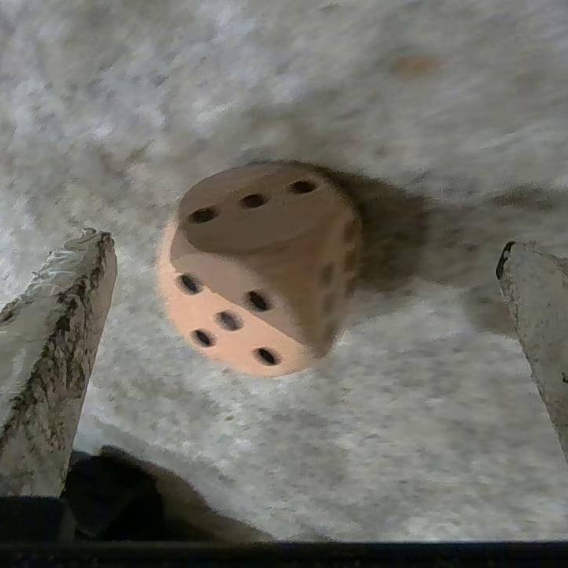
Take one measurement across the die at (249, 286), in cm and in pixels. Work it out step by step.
Physical span ≈ 6.5 cm
Endpoints: (222, 362), (293, 164)
Apparent span = √((293 - 222)² + (362 - 164)²) = 210 px
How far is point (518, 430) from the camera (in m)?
0.197
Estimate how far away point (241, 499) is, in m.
0.351
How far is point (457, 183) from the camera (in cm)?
14.4
